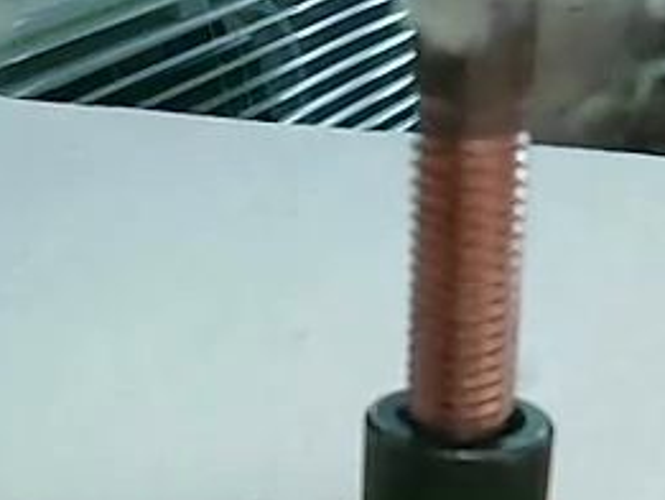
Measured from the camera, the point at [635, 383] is 13 inches away.
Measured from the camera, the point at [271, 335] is 15 inches away.
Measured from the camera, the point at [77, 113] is 26 inches away.
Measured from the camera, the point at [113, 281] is 17 inches away.
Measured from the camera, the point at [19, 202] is 21 inches away.
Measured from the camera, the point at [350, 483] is 12 inches away.
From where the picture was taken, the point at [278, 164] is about 21 inches away.
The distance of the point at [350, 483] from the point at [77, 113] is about 16 inches.
